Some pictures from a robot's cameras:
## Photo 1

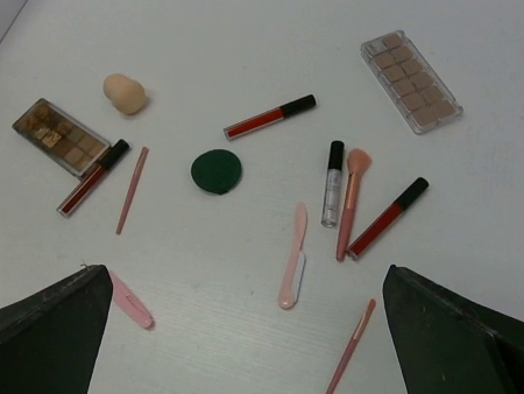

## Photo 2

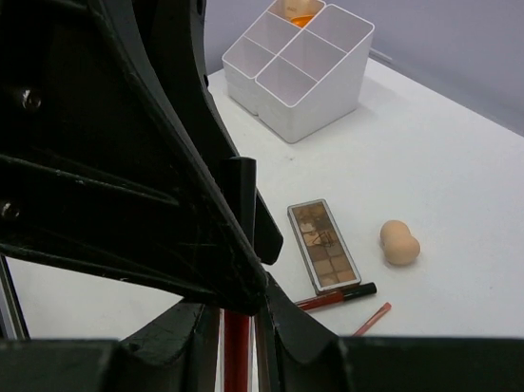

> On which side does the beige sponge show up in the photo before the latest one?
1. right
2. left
2.
